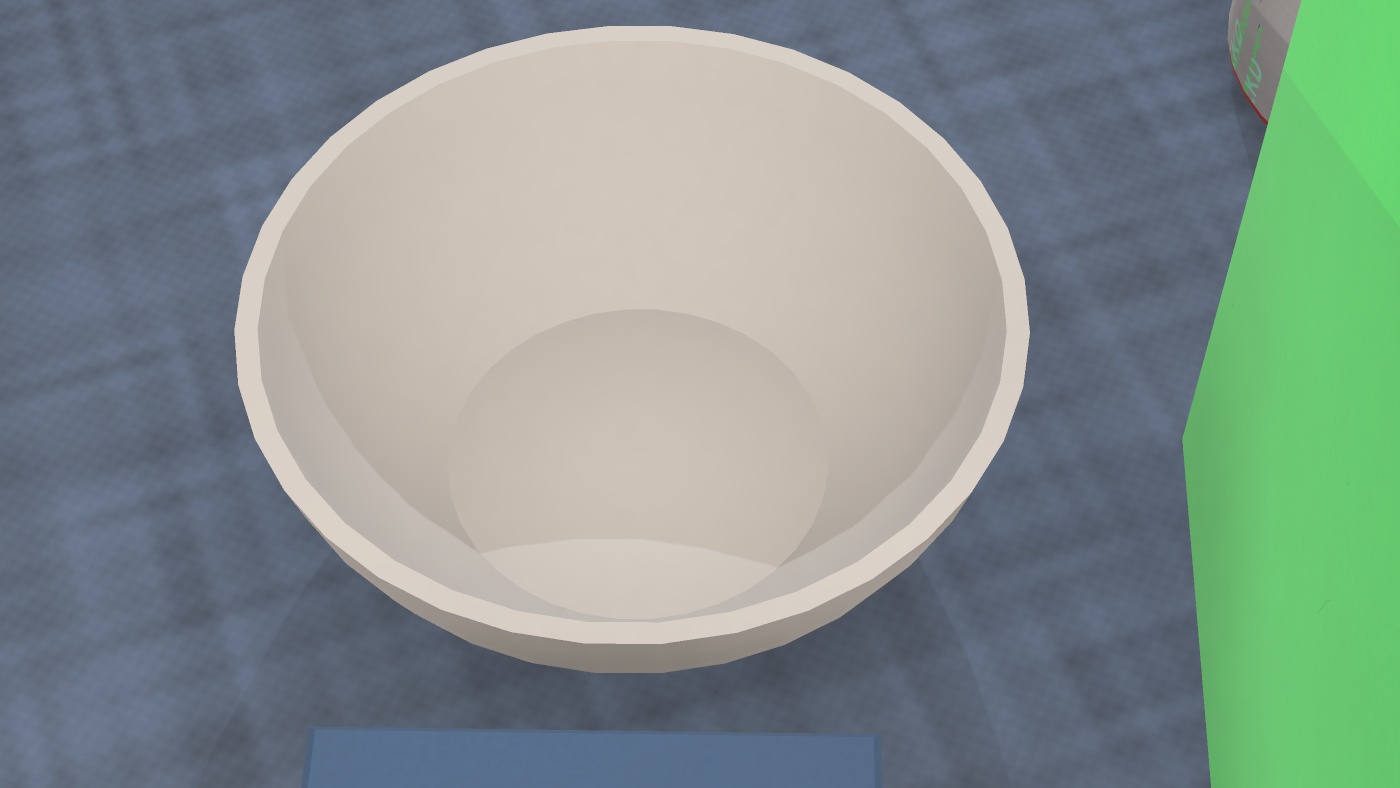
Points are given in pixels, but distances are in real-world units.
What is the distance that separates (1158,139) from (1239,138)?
0.013m

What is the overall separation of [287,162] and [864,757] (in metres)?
0.173

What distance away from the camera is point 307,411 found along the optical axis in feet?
1.058

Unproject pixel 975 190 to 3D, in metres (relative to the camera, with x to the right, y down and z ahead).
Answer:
(0.038, -0.028, 0.328)

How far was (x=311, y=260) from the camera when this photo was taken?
33.1cm

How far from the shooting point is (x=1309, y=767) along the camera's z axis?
260 mm

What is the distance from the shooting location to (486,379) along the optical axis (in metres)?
0.352

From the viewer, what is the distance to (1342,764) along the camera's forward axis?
24.5 cm

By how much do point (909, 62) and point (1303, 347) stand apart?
0.138 meters

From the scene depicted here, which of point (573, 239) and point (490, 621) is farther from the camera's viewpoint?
point (573, 239)

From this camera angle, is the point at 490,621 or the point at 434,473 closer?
the point at 490,621

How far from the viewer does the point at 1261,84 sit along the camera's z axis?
1.245 ft

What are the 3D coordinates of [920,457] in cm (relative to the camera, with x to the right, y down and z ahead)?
(3.0, 0.9, 32.7)

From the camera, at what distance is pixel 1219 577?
0.317m

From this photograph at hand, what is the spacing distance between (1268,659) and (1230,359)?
0.048m

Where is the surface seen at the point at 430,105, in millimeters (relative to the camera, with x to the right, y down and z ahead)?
(-38, -41, 341)

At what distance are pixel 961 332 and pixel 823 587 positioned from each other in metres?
0.055

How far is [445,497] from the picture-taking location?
33.8 centimetres

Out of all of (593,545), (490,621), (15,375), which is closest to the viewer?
(490,621)

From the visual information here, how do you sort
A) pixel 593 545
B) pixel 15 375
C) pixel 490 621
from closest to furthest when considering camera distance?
pixel 490 621 < pixel 593 545 < pixel 15 375

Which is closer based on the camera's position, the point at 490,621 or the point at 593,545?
the point at 490,621

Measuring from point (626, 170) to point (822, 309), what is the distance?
0.036 meters

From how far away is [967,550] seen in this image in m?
0.339
